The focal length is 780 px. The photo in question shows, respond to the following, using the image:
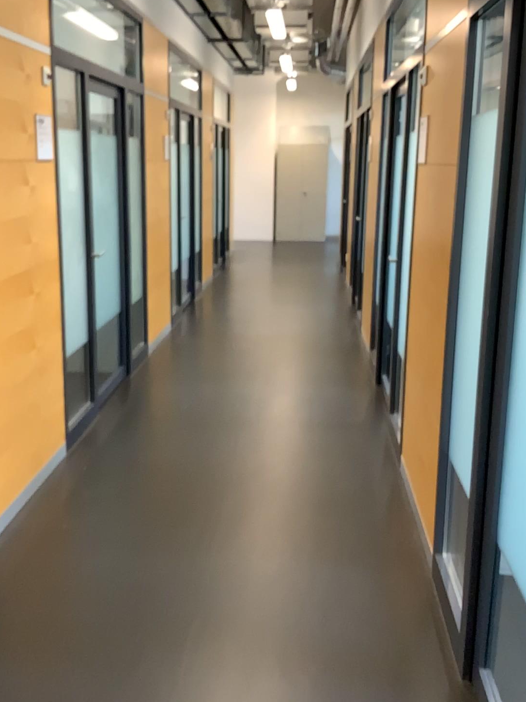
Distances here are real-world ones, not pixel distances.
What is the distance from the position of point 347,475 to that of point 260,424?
86cm

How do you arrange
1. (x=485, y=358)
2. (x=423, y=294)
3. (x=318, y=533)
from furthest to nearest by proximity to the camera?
1. (x=423, y=294)
2. (x=318, y=533)
3. (x=485, y=358)

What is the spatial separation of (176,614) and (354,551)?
32.7 inches

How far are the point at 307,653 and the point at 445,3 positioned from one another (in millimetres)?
2700

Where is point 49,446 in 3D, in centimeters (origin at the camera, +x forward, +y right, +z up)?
(394, -108, -48)

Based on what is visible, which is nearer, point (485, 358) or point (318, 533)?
point (485, 358)

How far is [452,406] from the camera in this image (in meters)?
2.81

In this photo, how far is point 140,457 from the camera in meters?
4.18

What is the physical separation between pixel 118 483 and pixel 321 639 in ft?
4.99

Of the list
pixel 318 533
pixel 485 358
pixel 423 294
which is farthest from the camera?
pixel 423 294

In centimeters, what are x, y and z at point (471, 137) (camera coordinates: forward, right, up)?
(274, 73, 75)

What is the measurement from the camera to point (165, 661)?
8.34 feet

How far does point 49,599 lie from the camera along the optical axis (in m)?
2.87

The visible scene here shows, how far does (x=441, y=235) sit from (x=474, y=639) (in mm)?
1658

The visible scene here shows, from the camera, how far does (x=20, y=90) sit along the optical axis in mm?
3345

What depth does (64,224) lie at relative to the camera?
4.25 meters

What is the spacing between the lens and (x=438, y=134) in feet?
11.1

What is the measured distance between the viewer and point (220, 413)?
16.1ft

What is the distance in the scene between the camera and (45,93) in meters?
3.59

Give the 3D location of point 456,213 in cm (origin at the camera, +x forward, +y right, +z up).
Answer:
(295, 73, 52)

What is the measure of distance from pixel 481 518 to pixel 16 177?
2.37m
